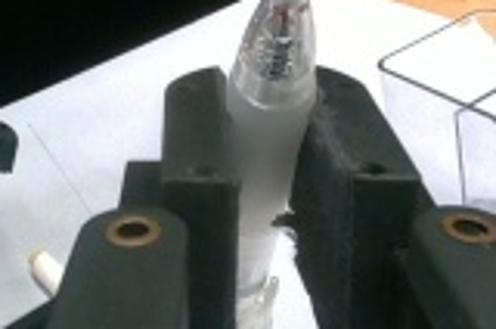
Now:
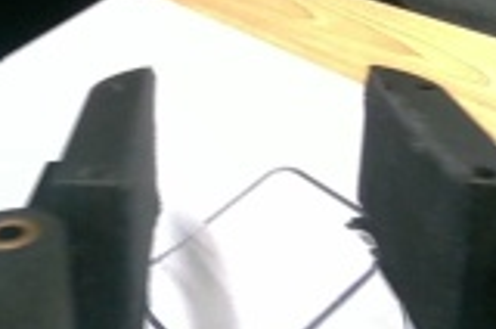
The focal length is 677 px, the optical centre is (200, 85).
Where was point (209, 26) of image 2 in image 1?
[374, 1]
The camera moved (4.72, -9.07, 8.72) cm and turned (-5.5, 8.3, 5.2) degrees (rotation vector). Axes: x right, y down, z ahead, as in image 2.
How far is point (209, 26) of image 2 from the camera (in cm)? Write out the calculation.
Same point in image 1: (374, 1)
Lens distortion: small
Without the rotation = (374, 1) rotated by (5.5, -8.3, -5.2) degrees = (264, -74)
Shift in y = -74 - 26 = -100 px
Pixels from centre = -74 - 85 = -159 px
Depth = (focal length * move down - pixels from centre * move ahead) / shift = (677 * (-9.07) - (-159) * 8.72) / (-100) = (-6140.39 - (-1386.48)) / (-100) = -4753.91 / (-100) = 47.5 cm
